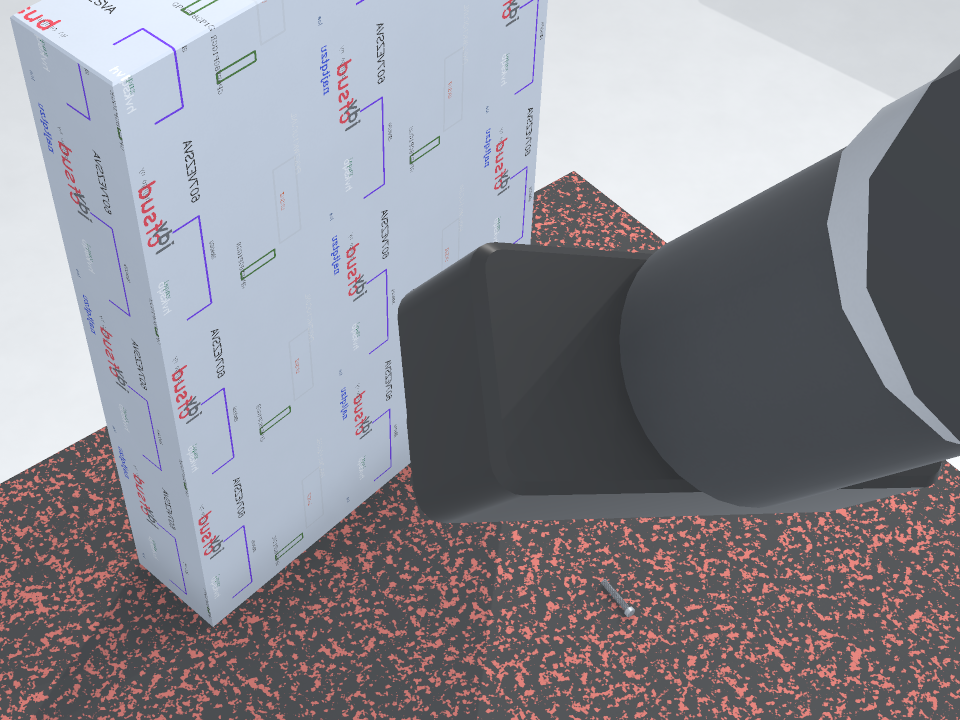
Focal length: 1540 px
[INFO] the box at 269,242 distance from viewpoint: 55.6 centimeters.
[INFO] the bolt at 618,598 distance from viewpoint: 68.6 centimeters.
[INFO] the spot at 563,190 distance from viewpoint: 87.4 centimeters.
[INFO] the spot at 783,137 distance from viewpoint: 206.3 centimeters.
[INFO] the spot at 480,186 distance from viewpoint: 65.1 centimeters.
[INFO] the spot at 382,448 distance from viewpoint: 70.8 centimeters.
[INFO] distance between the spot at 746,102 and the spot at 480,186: 153.1 centimeters.
